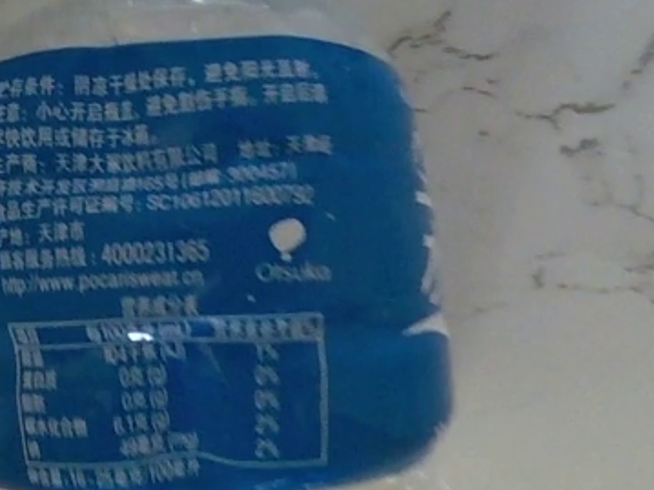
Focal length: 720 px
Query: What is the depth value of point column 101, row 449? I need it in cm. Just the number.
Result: 6.8
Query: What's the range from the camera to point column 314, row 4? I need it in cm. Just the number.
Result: 13.2
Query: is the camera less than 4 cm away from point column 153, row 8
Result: No
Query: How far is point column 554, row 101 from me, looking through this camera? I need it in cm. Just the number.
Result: 13.5
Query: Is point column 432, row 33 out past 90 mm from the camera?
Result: Yes
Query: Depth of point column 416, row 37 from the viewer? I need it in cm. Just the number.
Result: 13.3
